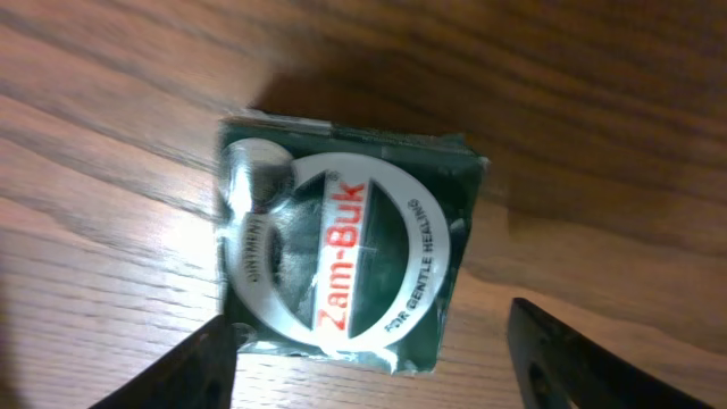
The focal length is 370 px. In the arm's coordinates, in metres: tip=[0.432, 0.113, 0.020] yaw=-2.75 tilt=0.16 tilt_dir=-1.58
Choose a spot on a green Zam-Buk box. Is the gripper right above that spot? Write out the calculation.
Green Zam-Buk box: pixel (347, 267)
Spot straight below the gripper: (359, 338)
Gap right in the picture ≈ -0.003 m
Gap up in the picture ≈ 0.023 m
Picture right, in the arm's axes = (cos(yaw), sin(yaw)) = (cos(-2.75), sin(-2.75)) = (-0.924, -0.382)
Picture up, in the arm's axes = (-sin(yaw), cos(yaw)) = (0.382, -0.924)
Move = gap right × picture right + gap up × picture up = -0.003 × (-0.924, -0.382) + 0.023 × (0.382, -0.924) = (0.012, -0.020) m
New position = tip + move = (0.432, 0.113) + (0.012, -0.020) = (0.444, 0.093) m
Distance to move = √(0.012² + (-0.020)²) = 0.023 m
Lined up (within 0.02 m)? 0.023 ≥ 0.02, so no
